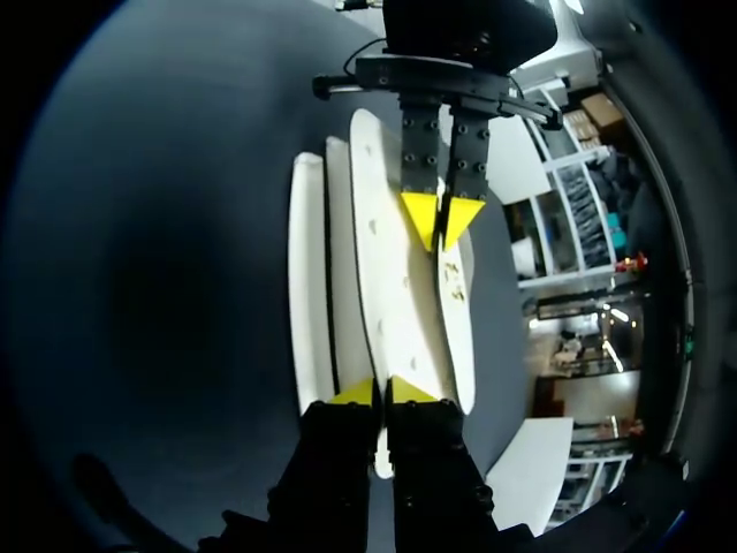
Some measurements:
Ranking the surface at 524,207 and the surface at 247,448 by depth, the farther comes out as the surface at 524,207.
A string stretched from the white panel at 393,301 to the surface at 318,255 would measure 5.8 centimeters.
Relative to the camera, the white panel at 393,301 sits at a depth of 12.6 centimeters.
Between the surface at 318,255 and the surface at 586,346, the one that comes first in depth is the surface at 318,255.
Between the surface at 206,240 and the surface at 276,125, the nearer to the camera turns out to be the surface at 206,240.
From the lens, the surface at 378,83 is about 10.0 centimeters away.
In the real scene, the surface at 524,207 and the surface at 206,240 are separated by 292.2 centimeters, point to point.
